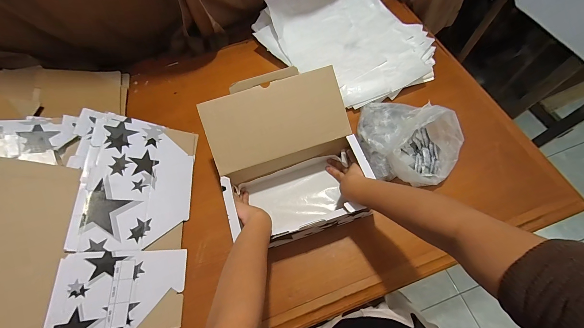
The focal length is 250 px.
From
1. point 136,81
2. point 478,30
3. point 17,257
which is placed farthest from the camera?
point 478,30

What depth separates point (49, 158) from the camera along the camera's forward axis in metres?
0.486

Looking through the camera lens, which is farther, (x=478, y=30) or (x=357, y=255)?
(x=478, y=30)

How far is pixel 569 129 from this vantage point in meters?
1.165

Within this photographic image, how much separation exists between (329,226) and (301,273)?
10.8 centimetres

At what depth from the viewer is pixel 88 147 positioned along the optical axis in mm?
515

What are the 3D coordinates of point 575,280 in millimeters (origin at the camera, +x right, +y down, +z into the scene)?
(200, 83, 177)

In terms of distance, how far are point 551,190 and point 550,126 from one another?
3.291ft

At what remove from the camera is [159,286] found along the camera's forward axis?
0.486 m

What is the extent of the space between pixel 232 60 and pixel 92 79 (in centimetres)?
40.1

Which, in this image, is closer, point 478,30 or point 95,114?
point 95,114

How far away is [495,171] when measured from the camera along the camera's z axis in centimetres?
57.9

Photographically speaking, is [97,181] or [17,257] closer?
[17,257]

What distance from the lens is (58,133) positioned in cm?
51.1

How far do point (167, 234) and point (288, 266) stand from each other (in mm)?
265

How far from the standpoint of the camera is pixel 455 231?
0.901 ft

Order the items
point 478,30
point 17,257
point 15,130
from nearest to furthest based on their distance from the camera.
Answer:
point 17,257 → point 15,130 → point 478,30

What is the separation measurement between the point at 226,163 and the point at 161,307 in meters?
0.299

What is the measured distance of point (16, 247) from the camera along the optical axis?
16.34 inches

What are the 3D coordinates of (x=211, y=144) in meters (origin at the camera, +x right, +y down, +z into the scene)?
(-0.157, -0.038, 0.487)

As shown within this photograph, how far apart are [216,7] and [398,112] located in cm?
58.2

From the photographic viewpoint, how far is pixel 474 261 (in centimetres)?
25.1

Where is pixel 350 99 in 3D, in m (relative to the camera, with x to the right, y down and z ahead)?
(0.151, -0.165, 0.643)
